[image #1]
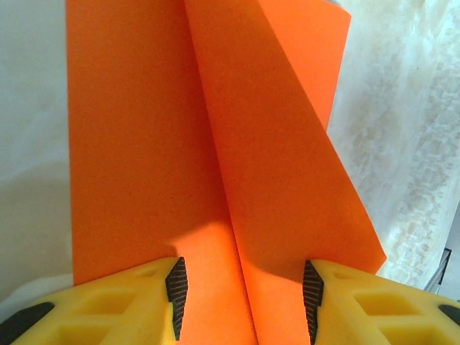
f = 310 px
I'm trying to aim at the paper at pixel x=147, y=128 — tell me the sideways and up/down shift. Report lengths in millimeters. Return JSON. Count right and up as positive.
{"right_mm": -24, "up_mm": 47}
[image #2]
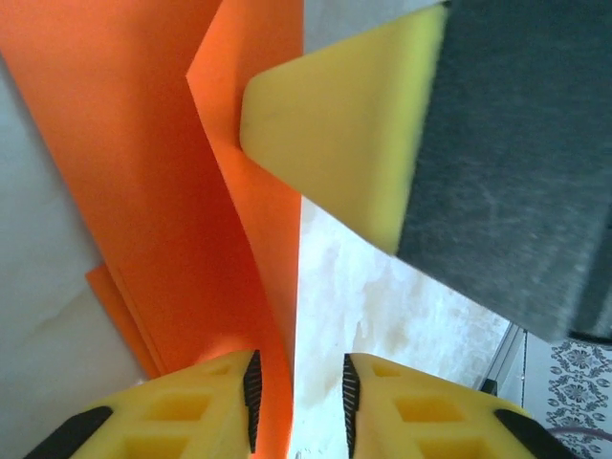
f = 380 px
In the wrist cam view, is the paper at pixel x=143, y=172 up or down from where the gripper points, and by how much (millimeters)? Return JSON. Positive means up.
{"up_mm": 46}
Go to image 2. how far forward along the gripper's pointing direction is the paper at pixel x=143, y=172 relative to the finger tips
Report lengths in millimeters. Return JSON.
{"result_mm": 17}
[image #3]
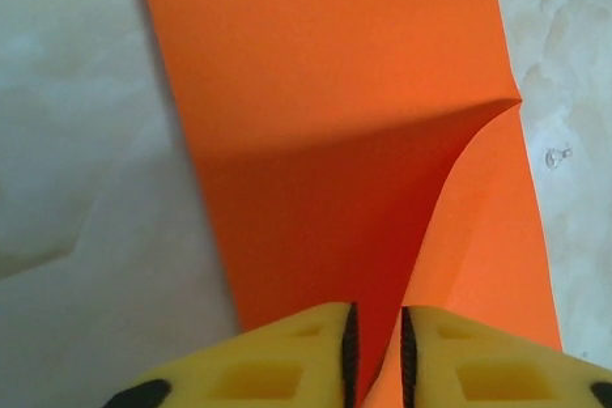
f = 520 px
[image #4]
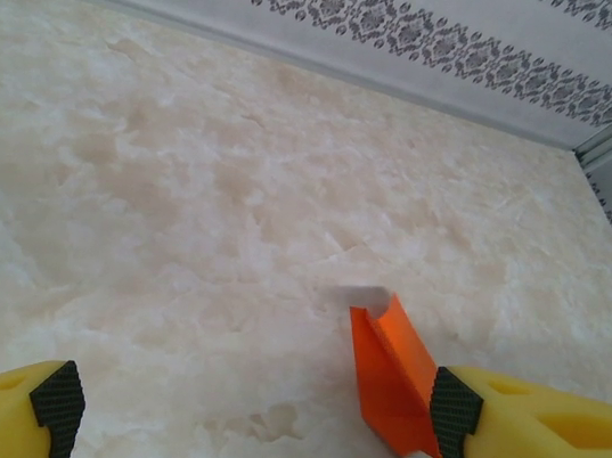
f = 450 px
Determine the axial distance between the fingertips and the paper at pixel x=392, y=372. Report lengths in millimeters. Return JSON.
{"result_mm": 214}
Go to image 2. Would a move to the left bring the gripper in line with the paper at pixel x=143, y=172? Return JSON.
{"result": true}
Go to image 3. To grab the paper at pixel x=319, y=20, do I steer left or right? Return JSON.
{"result": "left"}
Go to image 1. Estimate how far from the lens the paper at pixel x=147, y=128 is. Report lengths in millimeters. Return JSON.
{"result_mm": 74}
